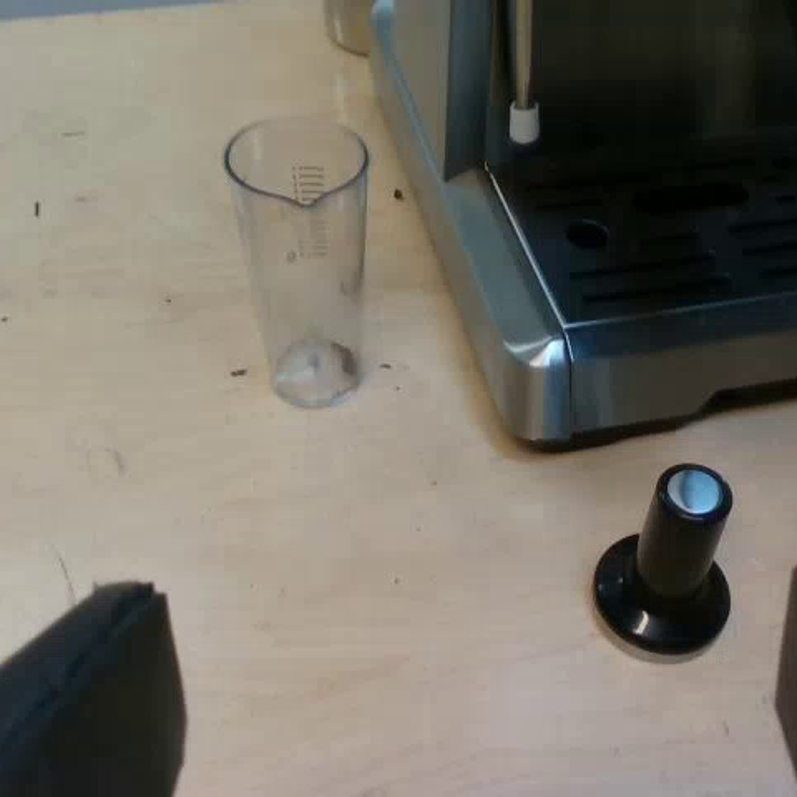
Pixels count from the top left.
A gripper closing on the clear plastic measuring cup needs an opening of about 43mm.
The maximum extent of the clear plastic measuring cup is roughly 119mm.
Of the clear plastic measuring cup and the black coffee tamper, the black coffee tamper is less tall.
